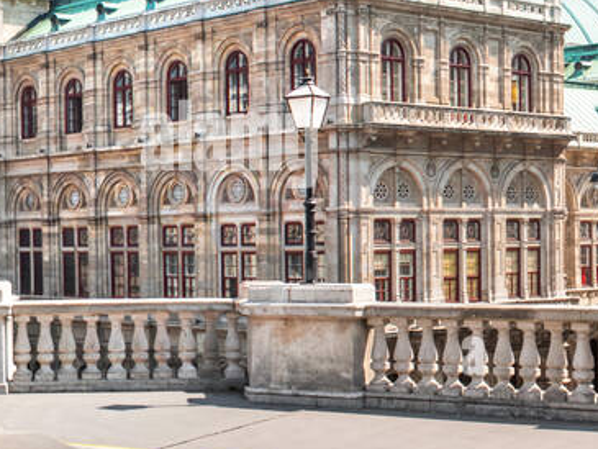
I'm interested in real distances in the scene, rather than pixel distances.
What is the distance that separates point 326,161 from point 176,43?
8169mm

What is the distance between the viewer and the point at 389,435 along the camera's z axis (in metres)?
9.85

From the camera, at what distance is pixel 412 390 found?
11.2 meters

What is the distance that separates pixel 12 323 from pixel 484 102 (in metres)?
34.9

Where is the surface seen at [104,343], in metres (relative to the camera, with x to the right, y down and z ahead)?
(-2.56, 1.55, 16.39)

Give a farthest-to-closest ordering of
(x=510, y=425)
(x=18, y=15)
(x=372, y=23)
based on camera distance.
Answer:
(x=18, y=15), (x=372, y=23), (x=510, y=425)

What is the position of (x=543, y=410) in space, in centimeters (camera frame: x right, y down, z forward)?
(202, 155, 1061)

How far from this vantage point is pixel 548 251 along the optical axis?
49304 millimetres

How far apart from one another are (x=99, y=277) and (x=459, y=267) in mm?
14060

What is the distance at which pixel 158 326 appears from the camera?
13.2 metres

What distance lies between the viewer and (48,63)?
5130 cm

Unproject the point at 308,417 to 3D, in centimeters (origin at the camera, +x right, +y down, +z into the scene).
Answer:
(7, 165, 1084)

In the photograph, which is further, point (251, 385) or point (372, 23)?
point (372, 23)

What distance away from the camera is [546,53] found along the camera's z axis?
159ft

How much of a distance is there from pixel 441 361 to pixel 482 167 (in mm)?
35045

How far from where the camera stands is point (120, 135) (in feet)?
158

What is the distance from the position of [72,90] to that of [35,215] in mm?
5477

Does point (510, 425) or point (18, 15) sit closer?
point (510, 425)

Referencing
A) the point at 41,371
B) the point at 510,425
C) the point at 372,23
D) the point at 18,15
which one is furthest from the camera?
the point at 18,15

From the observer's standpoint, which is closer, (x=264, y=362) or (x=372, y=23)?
(x=264, y=362)

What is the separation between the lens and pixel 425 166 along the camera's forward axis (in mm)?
44120

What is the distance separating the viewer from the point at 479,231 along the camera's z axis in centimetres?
4650

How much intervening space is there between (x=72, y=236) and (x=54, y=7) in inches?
466
